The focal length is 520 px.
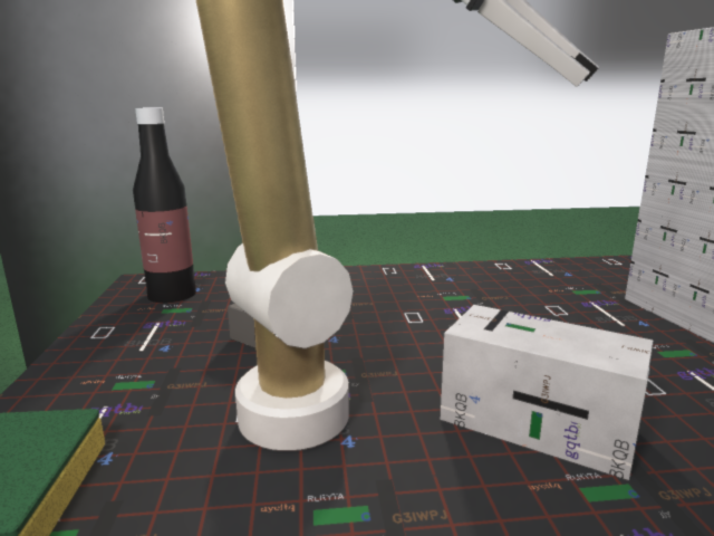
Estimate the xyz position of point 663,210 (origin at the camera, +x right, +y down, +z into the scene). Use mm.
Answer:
(341, -64, 581)

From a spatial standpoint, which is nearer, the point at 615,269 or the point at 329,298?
the point at 329,298

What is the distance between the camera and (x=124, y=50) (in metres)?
1.30

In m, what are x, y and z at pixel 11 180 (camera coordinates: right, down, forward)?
(-0.906, -0.230, 1.372)

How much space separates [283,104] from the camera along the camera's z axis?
31.6 centimetres

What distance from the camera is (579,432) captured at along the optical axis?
0.35 metres

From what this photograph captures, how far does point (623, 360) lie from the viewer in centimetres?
34.4

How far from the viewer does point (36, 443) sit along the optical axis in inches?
13.27

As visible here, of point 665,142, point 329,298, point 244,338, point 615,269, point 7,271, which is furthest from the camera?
point 7,271

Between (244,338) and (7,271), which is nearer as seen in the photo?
(244,338)

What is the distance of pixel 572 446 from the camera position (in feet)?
1.18

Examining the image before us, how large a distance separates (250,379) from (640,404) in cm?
27.1

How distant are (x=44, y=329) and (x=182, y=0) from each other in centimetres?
98.4

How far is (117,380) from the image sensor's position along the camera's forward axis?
472 millimetres

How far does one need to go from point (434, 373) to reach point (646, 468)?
0.18 meters

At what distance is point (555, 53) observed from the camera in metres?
0.51

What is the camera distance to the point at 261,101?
30.7cm

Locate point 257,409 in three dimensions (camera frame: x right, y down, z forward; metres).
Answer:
(-0.070, 0.100, 0.369)

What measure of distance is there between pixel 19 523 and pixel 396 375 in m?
0.30

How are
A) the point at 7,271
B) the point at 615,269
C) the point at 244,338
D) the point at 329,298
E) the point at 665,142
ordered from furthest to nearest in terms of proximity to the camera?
the point at 7,271 → the point at 615,269 → the point at 665,142 → the point at 244,338 → the point at 329,298

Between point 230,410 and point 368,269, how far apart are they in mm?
382

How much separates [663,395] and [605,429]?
5.41 inches

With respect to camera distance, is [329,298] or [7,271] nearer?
[329,298]
